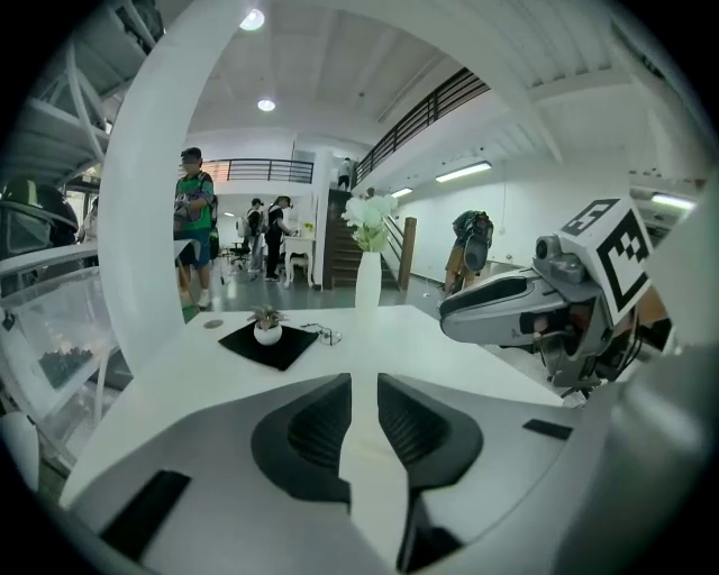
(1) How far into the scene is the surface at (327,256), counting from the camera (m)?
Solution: ~2.345 m
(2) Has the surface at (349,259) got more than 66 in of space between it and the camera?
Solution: yes
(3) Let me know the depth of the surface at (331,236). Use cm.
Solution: ~229.5 cm
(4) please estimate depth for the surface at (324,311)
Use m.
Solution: ~0.562 m
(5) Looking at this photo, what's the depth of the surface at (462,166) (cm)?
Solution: ~244.8 cm
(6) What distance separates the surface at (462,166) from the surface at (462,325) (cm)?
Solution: ~371.4 cm
